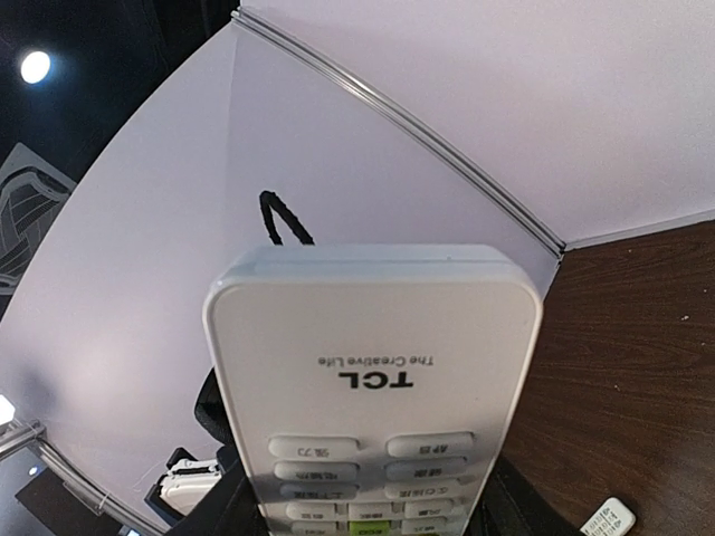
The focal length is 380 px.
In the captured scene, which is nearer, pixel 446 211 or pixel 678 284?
pixel 678 284

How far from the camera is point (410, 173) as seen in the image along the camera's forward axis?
2.530ft

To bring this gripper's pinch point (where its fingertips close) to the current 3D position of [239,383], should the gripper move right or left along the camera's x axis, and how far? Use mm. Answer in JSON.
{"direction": "left", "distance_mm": 23}

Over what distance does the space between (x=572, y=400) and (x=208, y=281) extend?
25.69 inches

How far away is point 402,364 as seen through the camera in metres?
0.06

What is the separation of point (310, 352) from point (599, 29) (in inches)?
20.91

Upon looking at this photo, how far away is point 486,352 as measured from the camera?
61 mm

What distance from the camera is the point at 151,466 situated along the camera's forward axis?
580 mm

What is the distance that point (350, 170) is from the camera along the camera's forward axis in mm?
740

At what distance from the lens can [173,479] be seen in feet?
1.17

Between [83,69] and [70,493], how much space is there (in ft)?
8.00

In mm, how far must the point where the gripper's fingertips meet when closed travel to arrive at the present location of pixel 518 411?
614

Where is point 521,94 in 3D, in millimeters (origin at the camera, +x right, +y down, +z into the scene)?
(260, -281, 542)

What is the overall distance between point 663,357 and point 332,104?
75.1 cm

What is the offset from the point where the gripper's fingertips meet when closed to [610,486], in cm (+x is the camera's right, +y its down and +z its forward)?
(30.7, 22.1, 25.3)

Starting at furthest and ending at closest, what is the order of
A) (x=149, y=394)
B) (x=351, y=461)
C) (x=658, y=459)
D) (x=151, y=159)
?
(x=151, y=159), (x=149, y=394), (x=658, y=459), (x=351, y=461)

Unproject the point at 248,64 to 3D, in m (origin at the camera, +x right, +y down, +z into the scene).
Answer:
(-0.245, -0.432, 0.710)

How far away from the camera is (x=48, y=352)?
55.1cm

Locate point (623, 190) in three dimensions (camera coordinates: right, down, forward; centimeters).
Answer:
(46.5, -13.4, 55.5)

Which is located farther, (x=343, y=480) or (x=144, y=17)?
(x=144, y=17)

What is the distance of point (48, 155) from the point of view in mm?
1830

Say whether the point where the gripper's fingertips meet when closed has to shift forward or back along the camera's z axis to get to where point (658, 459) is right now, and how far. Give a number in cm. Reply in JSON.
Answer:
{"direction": "forward", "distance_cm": 21.7}

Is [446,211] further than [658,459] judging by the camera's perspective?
Yes

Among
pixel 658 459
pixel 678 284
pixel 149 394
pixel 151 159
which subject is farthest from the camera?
pixel 151 159

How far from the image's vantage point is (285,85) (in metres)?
0.73

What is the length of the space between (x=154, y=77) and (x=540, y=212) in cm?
288.4

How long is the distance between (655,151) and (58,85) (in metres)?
2.81
